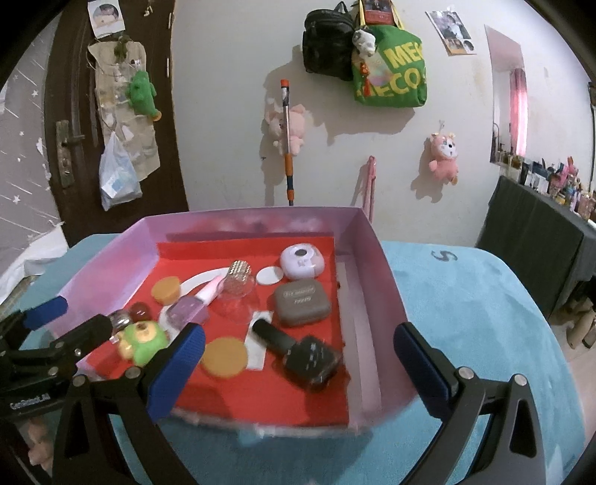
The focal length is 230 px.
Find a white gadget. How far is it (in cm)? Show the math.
Position in the image: (302, 261)
Edges: (280, 263), (323, 259)
Size in the image = √((323 − 280)² + (263 − 259)²) = 43 px
True size ≈ 4.8 cm
Depth = focal length × true size ÷ size in the image = 230 × 4.8 ÷ 43 = 25.7 cm
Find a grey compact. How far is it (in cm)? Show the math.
Position in the image: (302, 302)
Edges: (273, 309), (327, 296)
Size in the image = √((327 − 273)² + (309 − 296)²) = 56 px
True size ≈ 5.1 cm
Depth = focal length × true size ÷ size in the image = 230 × 5.1 ÷ 56 = 20.9 cm
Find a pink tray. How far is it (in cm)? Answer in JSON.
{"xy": [373, 261], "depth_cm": 20.2}
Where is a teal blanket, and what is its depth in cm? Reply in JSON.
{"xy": [466, 299], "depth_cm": 21.3}
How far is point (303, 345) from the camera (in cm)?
16.1
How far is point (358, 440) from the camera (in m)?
0.113
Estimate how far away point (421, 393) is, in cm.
7.1
